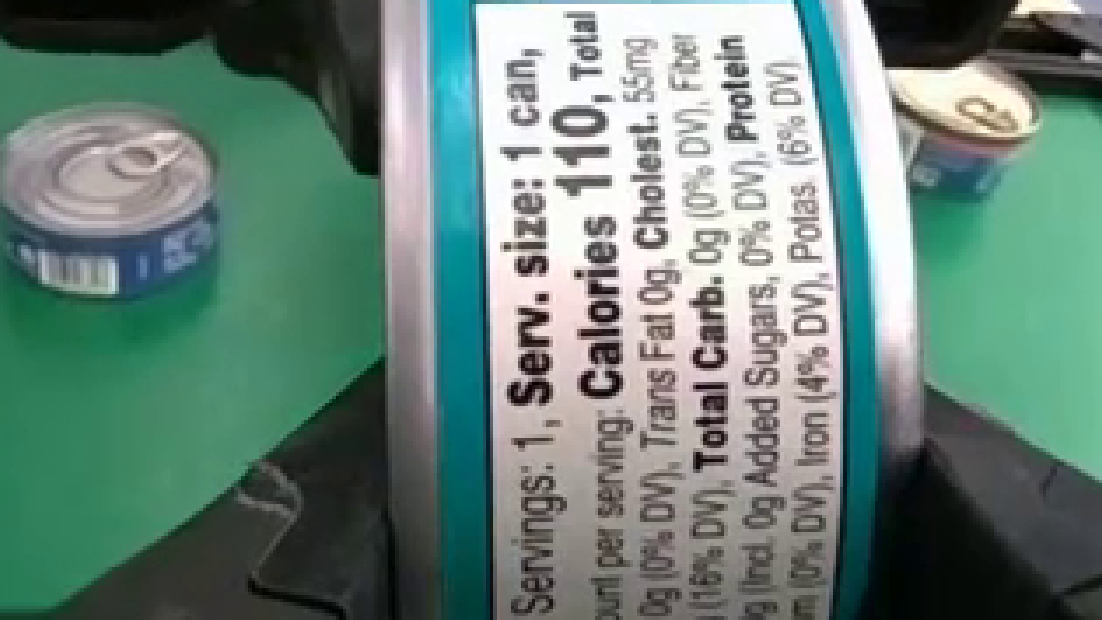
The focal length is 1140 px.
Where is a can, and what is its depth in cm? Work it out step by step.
Location: (106, 176)
Edge pixels: (1, 201), (215, 201)
Apparent size = 215 - 1 = 214 px
Physical size ≈ 7.7 cm
Depth = focal length * physical size / apparent size = 1140 * 7.7 / 214 = 41.0 cm
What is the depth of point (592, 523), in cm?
6.6
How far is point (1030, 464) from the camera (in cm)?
7.5
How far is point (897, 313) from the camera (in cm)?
7.0
